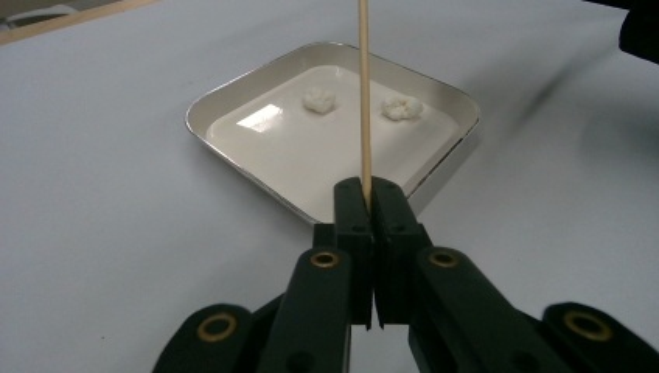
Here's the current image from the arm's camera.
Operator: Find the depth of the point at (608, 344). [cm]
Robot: 5.2 centimetres
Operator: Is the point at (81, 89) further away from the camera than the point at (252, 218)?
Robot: Yes
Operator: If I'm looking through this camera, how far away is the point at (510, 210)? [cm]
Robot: 18.7 centimetres
